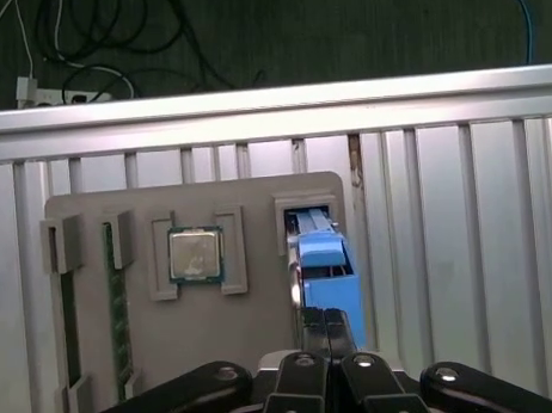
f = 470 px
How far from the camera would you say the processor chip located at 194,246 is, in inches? 12.3
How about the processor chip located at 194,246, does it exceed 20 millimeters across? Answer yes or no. yes
